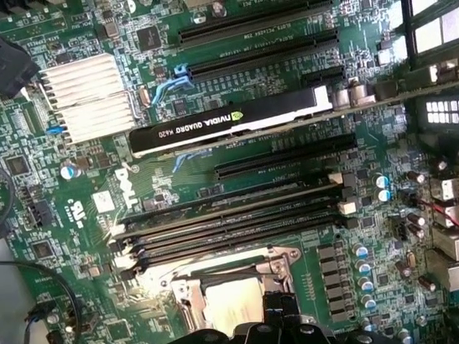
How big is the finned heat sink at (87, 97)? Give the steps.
Real size: about 4.3 cm
Opposite edges: (77, 61), (99, 136)
Size in the image = sqrt((99 - 77)^2 + (136 - 61)^2) = 78 px
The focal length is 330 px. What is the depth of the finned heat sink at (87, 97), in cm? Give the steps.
Depth = focal length * real size / size in the image = 330 * 4.3 / 78 = 18.2 cm
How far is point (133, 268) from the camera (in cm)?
21.8
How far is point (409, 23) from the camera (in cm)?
18.9
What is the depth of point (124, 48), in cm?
19.4
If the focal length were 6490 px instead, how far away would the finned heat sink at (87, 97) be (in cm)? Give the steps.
Depth = focal length * real size / size in the image = 6490 * 4.3 / 78 = 357.8 cm
